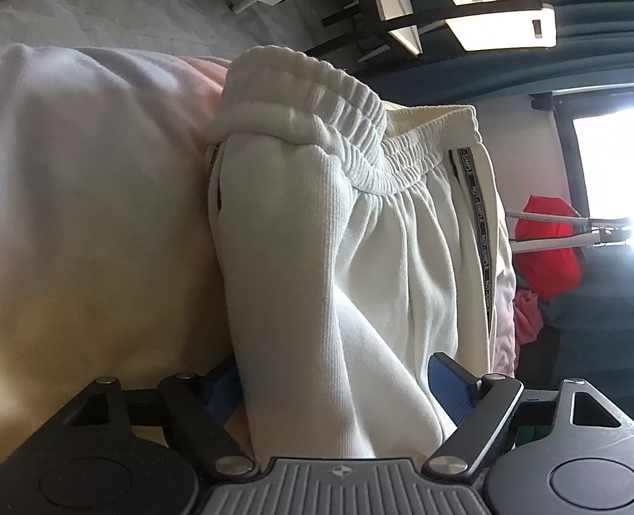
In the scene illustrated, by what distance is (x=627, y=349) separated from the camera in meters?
1.285

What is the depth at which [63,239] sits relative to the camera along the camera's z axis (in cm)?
10.5

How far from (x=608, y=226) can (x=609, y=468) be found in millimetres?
1345

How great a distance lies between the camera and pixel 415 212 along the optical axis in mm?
289

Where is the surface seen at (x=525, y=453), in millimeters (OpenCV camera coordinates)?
(41, 39, 57)

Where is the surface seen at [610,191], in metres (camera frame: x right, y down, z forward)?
(1.435, -0.347, 1.373)

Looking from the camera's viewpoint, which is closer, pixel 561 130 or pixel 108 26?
pixel 108 26

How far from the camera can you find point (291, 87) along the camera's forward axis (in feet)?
0.441

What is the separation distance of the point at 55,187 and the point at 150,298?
0.182ft

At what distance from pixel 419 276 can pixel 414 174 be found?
0.084 meters

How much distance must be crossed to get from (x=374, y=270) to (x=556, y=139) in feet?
5.728

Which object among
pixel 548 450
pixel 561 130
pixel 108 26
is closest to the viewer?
pixel 548 450

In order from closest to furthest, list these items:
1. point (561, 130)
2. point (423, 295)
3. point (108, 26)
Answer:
point (423, 295) → point (108, 26) → point (561, 130)

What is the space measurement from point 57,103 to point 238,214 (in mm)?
90

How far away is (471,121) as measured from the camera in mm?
367

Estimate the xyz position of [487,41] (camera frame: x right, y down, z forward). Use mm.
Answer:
(608, -804, 1081)

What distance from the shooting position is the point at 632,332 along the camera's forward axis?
125.7 cm

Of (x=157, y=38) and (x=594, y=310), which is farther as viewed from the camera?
(x=594, y=310)

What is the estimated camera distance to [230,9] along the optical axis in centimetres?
106.1

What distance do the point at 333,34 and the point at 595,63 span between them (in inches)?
49.82

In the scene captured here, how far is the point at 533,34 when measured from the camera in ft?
3.079

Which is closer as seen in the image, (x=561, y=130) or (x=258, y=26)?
(x=258, y=26)

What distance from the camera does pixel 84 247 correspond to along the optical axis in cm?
11.1
